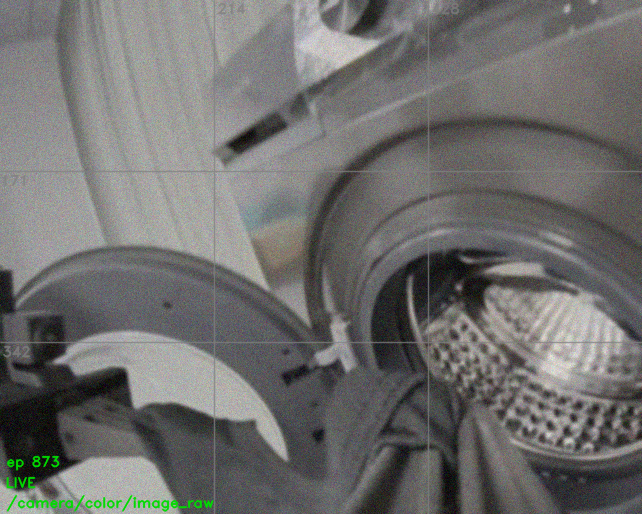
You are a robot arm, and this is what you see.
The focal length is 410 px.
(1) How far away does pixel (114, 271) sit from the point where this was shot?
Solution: Around 42.0 centimetres.
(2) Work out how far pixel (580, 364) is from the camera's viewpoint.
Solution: Maybe 51.4 centimetres.
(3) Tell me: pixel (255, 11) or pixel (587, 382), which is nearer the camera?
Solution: I'd say pixel (587, 382).
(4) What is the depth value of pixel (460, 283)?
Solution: Depth: 68.2 centimetres.
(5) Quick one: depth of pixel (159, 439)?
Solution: The camera is 20.8 centimetres from pixel (159, 439).
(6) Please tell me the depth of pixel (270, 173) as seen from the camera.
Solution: I'd say 42.0 centimetres.
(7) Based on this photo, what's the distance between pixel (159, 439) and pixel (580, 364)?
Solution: It comes to 55.4 centimetres.
